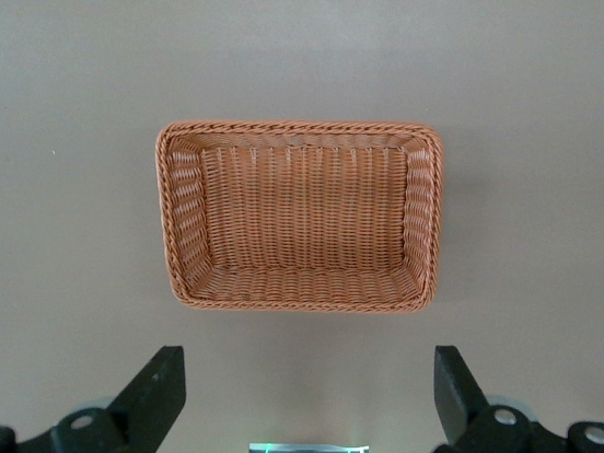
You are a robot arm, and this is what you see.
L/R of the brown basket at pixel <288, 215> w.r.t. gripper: left
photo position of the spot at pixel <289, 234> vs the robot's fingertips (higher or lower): higher
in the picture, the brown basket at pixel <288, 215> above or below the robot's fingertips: above
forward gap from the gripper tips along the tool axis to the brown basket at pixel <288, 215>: 414 mm
